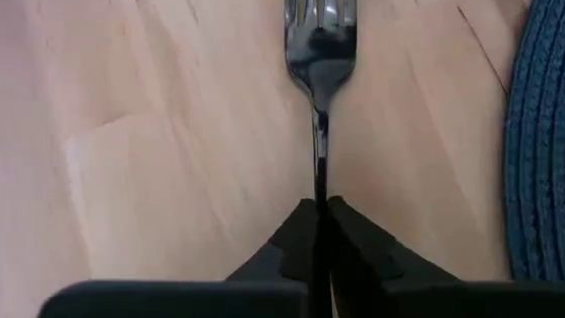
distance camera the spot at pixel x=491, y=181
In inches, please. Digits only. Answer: 3.9
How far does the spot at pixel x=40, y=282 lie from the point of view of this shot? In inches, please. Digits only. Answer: 4.6
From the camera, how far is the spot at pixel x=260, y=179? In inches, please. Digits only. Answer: 4.3
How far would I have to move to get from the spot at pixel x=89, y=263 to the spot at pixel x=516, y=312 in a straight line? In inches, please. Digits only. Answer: 4.8
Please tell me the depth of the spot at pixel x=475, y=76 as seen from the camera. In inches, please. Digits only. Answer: 4.1
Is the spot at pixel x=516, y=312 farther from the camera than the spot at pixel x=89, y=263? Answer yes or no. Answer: no
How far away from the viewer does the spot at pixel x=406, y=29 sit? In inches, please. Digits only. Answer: 4.2
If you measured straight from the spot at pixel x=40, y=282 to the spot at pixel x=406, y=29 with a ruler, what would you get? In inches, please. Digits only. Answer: 6.0
